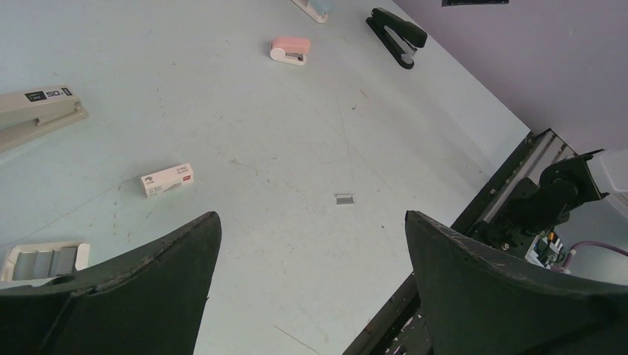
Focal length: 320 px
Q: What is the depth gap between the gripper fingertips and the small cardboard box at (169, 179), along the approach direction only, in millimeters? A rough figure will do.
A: Roughly 147 mm.
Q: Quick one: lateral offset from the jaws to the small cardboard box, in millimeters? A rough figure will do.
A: Left: 164 mm.
